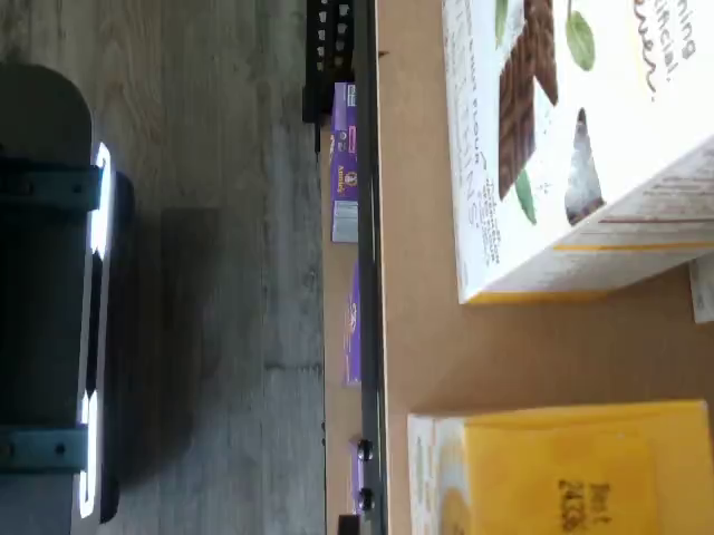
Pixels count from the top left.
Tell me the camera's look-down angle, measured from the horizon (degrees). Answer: 77°
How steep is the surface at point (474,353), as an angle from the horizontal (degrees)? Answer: 0°
